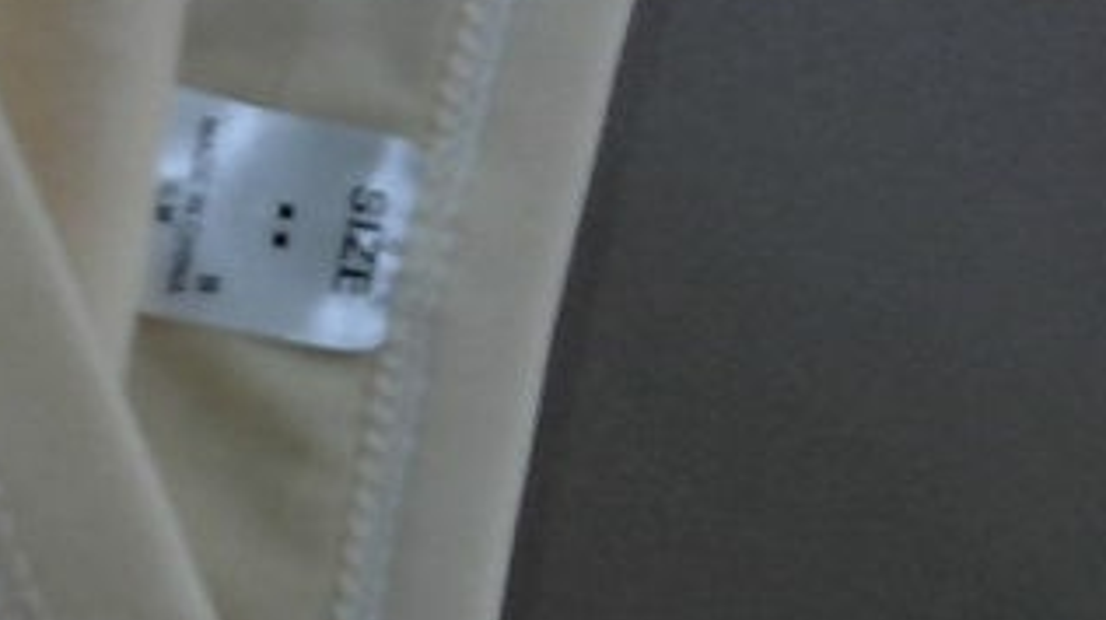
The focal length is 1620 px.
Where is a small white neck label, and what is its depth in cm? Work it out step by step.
Pixel: (285, 208)
Edge pixels: (154, 199), (401, 248)
Apparent size = sqrt((401 - 154)^2 + (248 - 199)^2) = 252 px
Actual size ≈ 2.3 cm
Depth = focal length * actual size / apparent size = 1620 * 2.3 / 252 = 14.8 cm
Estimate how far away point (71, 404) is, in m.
0.138
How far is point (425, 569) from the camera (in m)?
0.150
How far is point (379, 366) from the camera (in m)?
0.149
